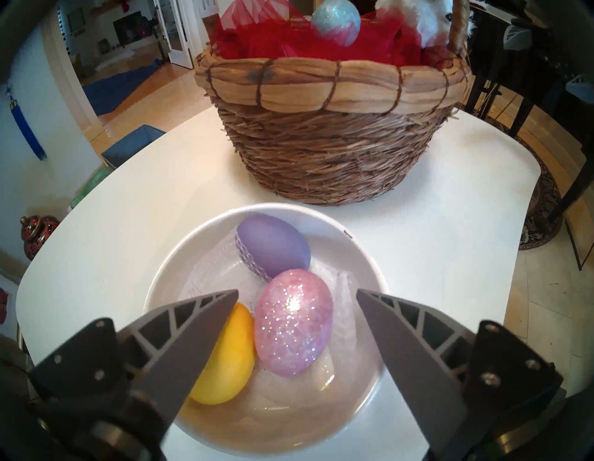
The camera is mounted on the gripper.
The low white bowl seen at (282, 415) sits 111 millimetres from the camera.
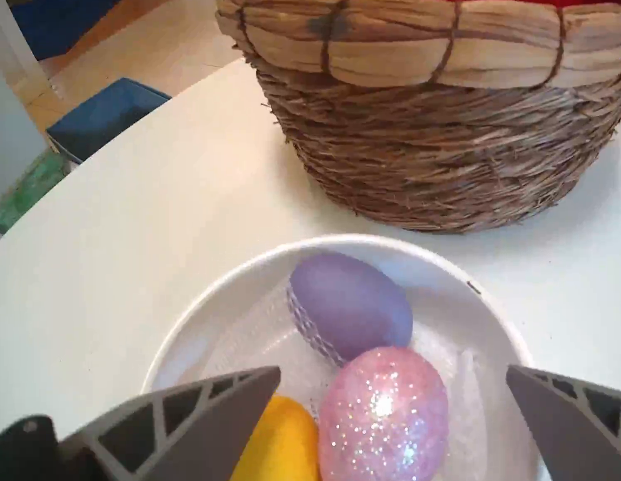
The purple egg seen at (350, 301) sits 150 millimetres from the camera.
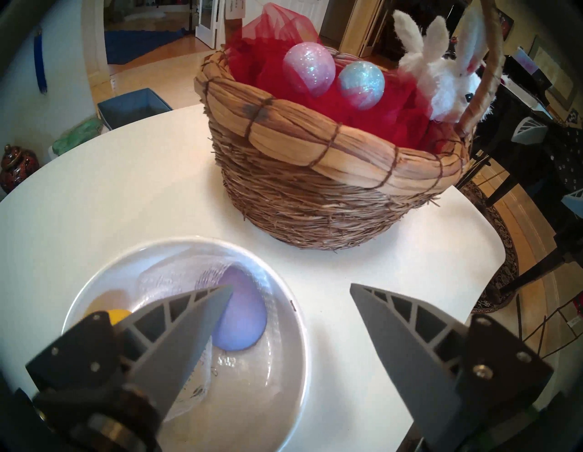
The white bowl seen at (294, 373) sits 120 millimetres from the camera.
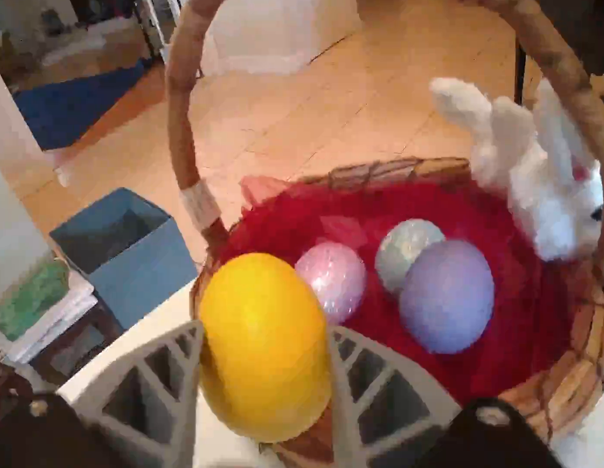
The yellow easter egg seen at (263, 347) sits 117 millimetres from the camera.
